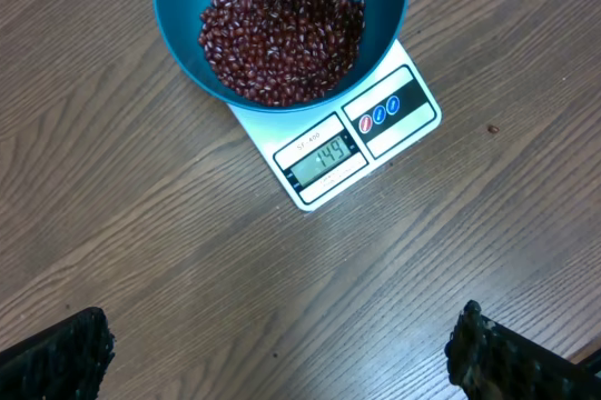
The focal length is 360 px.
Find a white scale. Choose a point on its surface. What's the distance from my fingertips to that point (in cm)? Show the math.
Where the fingertips would meet: pixel (283, 328), depth ~ 9.5 cm
White scale: pixel (324, 145), depth ~ 32.1 cm
Forward = object depth - fingertip depth = 32.1 - 9.5 = 22.6 cm
Right of the fingertips ~ 3.4 cm
Down from the fingertips ~ -8.3 cm
Distance = sqrt(forward**2 + right**2 + down**2) = sqrt(22.6**2 + 3.4**2 + (-8.3)**2) = 24.3 cm
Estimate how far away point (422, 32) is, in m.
0.331
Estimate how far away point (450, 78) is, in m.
0.332
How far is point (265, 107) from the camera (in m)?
0.260
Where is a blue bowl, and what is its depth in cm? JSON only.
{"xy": [383, 35], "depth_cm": 25.6}
